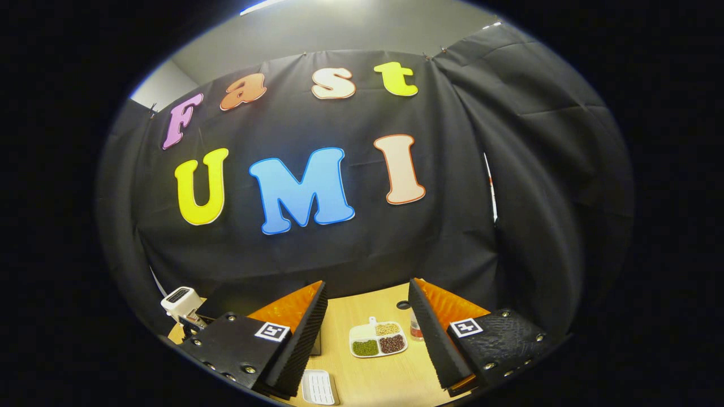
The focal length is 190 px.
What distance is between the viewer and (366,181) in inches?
25.38

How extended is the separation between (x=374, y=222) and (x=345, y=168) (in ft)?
0.797

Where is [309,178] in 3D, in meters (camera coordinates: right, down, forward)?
(-0.187, -0.112, 0.604)

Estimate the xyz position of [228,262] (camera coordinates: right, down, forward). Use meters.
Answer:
(-0.530, 0.244, 0.539)

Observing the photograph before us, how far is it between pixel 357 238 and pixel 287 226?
10.06 inches

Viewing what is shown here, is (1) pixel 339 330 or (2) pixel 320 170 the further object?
(2) pixel 320 170

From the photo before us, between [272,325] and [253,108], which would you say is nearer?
[272,325]

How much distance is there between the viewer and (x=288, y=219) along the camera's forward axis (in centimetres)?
60.1

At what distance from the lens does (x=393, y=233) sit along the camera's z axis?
0.668 metres

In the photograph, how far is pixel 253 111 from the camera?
0.535m

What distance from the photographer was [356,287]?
2.139ft

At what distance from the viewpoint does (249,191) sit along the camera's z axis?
22.14 inches

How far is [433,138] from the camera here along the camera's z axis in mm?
681

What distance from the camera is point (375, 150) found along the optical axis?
0.645m

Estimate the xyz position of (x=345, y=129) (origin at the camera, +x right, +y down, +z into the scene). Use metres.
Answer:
(-0.064, -0.330, 0.621)

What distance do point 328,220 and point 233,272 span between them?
0.477 metres

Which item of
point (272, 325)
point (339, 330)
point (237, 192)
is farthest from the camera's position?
point (237, 192)

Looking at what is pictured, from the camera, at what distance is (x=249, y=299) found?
0.561 metres

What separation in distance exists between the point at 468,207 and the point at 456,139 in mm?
331

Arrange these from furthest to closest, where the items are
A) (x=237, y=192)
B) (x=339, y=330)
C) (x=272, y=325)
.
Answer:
(x=237, y=192), (x=339, y=330), (x=272, y=325)

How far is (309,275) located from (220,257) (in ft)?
1.242

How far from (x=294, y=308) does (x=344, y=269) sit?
58.1cm

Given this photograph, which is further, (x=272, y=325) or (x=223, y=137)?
(x=223, y=137)
